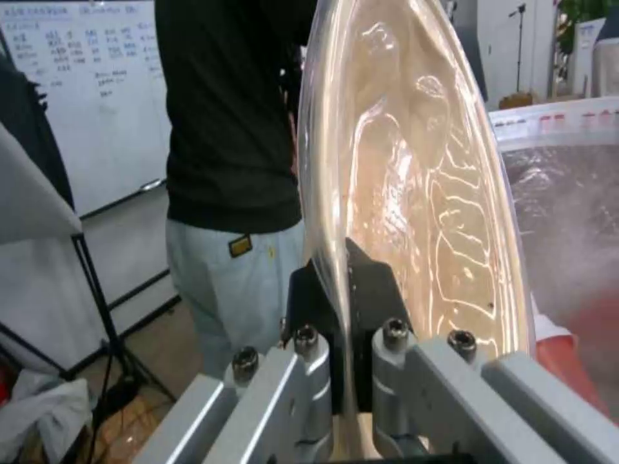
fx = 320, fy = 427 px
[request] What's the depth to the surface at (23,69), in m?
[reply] 1.69
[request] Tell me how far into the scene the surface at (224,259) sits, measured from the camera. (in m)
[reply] 0.69
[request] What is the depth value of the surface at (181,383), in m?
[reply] 1.95
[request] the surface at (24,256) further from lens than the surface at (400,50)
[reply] Yes
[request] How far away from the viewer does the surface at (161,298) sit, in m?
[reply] 2.60
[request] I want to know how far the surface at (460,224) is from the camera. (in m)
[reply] 0.19
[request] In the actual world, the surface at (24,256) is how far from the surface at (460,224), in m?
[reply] 2.65
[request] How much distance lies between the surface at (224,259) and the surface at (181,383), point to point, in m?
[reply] 1.54
